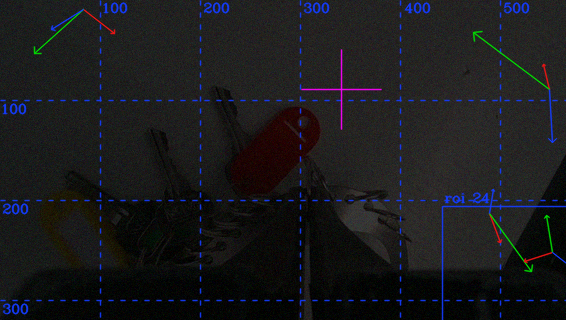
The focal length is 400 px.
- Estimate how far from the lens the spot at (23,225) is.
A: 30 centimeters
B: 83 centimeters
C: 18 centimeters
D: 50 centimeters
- C
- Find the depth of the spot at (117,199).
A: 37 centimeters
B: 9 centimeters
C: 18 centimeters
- C
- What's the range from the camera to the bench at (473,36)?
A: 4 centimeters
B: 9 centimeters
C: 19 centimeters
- C
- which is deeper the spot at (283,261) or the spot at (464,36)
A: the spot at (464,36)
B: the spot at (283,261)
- A
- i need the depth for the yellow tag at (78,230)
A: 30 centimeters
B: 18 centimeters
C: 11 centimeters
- B
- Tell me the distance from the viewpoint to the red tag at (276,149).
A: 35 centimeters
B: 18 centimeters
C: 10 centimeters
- B
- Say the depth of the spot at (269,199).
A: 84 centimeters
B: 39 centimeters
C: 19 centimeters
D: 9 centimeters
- C
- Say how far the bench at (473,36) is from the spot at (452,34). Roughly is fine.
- 1 centimeter
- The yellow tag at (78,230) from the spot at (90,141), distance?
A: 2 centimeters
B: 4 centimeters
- B
